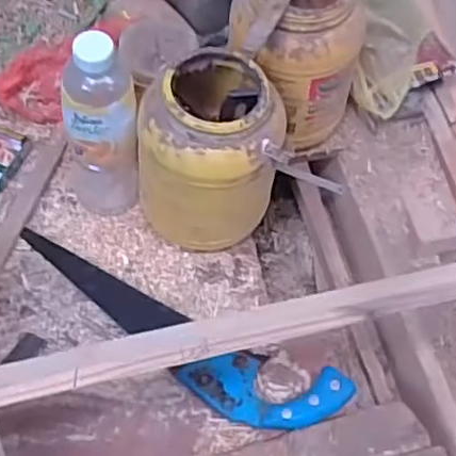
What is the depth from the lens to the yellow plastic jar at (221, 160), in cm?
77.7
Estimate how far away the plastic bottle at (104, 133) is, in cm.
75.6
